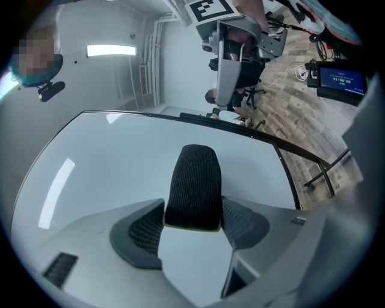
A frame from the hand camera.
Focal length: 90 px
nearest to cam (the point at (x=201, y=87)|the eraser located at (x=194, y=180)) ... eraser located at (x=194, y=180)
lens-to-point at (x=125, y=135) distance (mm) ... 189
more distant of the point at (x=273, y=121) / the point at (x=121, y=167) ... point at (x=273, y=121)
